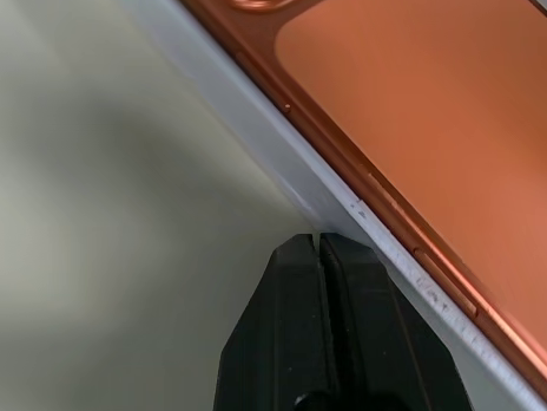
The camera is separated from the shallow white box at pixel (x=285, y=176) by 9.6 cm.
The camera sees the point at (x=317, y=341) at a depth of 6.1 cm.
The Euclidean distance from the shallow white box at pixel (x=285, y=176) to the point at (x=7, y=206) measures 5.8 cm.
